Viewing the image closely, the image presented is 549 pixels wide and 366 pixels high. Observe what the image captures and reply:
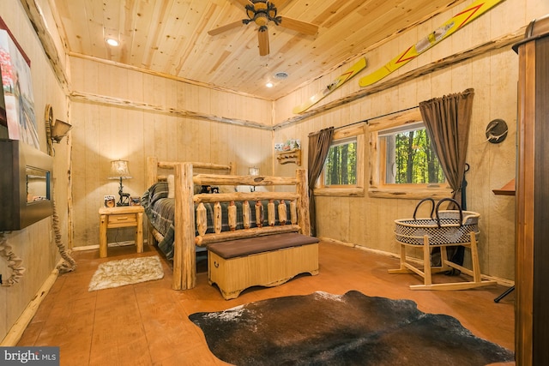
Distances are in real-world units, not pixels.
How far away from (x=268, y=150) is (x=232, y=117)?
107 cm

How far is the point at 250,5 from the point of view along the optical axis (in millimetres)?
2283

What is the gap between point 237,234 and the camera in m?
2.50

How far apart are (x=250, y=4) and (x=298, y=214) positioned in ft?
7.18

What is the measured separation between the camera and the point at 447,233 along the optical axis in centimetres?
221

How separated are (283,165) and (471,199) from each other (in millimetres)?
3339

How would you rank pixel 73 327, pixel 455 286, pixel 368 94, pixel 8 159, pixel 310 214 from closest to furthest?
1. pixel 8 159
2. pixel 73 327
3. pixel 455 286
4. pixel 368 94
5. pixel 310 214

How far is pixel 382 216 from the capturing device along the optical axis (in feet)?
11.1

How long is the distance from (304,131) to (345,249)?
2.31 meters

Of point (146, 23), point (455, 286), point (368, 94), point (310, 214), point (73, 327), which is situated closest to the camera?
point (73, 327)

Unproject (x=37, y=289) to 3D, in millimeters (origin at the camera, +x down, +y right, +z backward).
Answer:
(850, -1896, -1984)

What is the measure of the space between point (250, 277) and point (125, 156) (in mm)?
3138

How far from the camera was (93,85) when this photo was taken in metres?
3.80

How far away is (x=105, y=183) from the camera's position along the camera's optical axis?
3.86 meters

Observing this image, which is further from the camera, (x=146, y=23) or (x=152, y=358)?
(x=146, y=23)

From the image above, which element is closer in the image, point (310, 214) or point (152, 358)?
point (152, 358)

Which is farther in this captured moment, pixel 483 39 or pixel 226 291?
pixel 483 39

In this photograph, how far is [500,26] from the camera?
2363 mm

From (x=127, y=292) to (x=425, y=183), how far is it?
134 inches

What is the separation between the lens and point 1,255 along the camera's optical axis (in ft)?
4.21

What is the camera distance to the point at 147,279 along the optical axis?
247cm

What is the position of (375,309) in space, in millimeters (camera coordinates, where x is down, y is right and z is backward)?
(950, 759, -1870)

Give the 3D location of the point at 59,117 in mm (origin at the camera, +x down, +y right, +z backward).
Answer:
(-800, -2602, -3006)
